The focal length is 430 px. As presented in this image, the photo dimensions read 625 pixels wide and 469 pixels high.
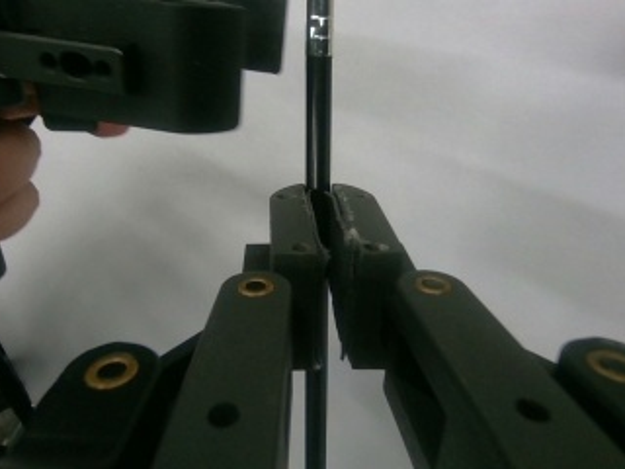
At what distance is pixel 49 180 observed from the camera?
0.333 m

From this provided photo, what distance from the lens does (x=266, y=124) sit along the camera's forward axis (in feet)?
0.781

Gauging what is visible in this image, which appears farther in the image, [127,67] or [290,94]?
[290,94]

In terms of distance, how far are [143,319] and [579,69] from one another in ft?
0.757

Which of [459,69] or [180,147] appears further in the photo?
[180,147]

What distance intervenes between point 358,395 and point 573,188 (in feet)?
0.349

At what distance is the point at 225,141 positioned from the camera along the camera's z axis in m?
0.250

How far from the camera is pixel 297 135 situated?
0.224 meters

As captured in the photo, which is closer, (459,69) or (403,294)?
(403,294)

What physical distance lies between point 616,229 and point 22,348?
1.067 ft

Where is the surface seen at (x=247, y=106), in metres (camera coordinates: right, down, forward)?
(-0.039, -0.076, 0.252)

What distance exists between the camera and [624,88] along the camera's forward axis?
0.158 metres

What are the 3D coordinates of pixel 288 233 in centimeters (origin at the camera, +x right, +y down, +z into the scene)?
(-0.5, 0.0, 8.7)

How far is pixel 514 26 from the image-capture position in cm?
18.8

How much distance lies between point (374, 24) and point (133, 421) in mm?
230

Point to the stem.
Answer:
(319, 118)

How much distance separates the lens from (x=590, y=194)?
15.0 cm

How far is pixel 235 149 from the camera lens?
24.2 centimetres
